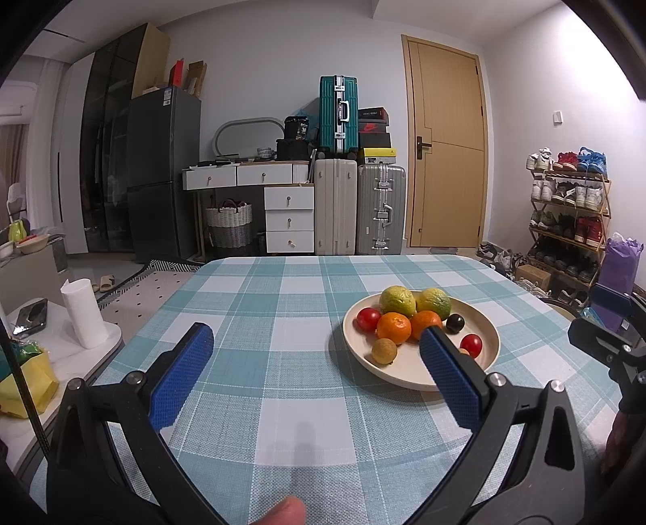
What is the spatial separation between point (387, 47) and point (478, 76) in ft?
4.169

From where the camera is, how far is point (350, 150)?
69.46 inches

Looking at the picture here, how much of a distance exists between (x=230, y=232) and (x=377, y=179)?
3.926ft

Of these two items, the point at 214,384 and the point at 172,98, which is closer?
the point at 214,384

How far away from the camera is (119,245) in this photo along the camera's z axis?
2121 mm

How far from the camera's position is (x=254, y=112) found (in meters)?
2.129

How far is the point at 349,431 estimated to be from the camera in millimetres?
185

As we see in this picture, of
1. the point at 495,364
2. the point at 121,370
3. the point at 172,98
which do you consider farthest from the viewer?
the point at 172,98

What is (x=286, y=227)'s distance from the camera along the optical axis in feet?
6.153

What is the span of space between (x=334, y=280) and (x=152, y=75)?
2.937m

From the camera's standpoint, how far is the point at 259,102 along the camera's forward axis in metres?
2.099

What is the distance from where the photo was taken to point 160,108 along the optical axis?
1.571m

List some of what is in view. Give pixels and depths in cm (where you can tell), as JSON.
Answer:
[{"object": "cream plate", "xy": [490, 335], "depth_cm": 26.9}, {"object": "shoe rack", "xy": [569, 210]}, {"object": "paper roll", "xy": [84, 313]}]

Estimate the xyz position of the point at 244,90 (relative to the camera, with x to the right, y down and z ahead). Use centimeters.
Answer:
(-73.4, -165.6, 205.4)

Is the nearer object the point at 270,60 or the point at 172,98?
the point at 172,98

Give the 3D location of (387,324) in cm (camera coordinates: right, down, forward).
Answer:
(9.0, 9.1, 30.0)

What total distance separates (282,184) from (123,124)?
193.1 centimetres

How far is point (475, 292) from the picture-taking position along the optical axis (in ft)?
1.433
